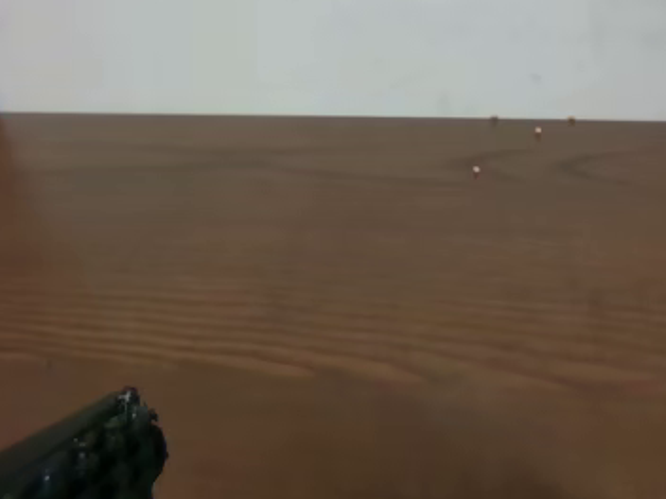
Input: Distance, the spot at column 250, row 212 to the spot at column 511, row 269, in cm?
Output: 20.6cm.
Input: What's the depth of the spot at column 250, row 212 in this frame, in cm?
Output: 48.7cm.
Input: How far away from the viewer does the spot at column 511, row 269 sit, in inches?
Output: 15.3in.
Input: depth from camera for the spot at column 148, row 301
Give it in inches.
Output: 16.1in.
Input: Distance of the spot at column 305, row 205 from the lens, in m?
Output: 0.488m.
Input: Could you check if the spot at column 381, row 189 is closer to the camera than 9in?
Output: No.
